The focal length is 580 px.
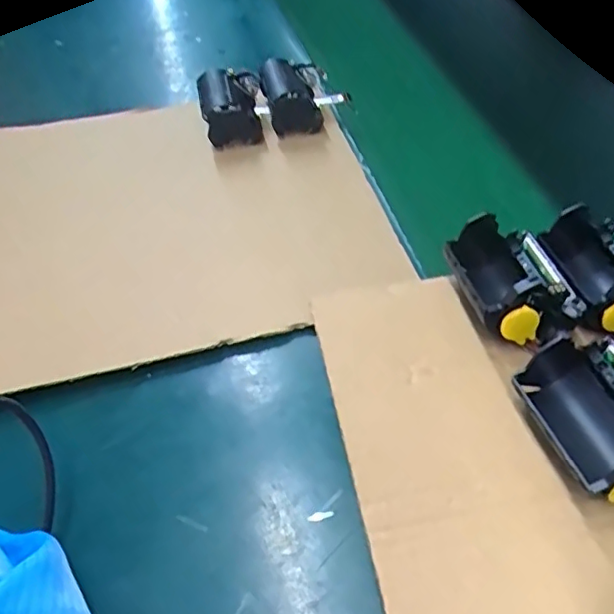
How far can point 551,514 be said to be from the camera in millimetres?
257

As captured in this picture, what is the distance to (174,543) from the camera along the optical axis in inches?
12.12

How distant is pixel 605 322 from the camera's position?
0.990ft

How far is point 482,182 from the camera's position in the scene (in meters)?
0.498

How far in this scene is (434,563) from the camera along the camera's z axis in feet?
0.794

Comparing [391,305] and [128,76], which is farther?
[128,76]

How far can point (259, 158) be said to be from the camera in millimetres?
483

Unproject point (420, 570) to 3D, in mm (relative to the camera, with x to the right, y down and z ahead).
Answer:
(47, 109, 240)

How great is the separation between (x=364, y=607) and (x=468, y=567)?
68mm

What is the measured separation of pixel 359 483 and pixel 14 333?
272 mm

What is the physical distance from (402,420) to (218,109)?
306mm

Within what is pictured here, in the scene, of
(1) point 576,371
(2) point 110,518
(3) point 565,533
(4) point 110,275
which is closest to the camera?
(3) point 565,533

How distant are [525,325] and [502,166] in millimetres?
263

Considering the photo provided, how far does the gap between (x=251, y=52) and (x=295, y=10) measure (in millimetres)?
96

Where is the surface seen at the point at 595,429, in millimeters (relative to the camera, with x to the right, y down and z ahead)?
(136, 57, 273)

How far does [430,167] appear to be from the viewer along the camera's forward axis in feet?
1.644

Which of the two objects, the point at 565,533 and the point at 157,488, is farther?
the point at 157,488

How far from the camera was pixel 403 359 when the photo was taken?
307 millimetres

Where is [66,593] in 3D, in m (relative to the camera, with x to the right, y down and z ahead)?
(-0.108, 0.129, 0.260)

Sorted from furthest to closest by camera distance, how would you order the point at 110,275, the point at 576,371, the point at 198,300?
the point at 198,300
the point at 110,275
the point at 576,371

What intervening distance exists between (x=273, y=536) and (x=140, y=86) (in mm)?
468

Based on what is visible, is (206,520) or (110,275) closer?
(206,520)

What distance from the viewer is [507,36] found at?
781 mm
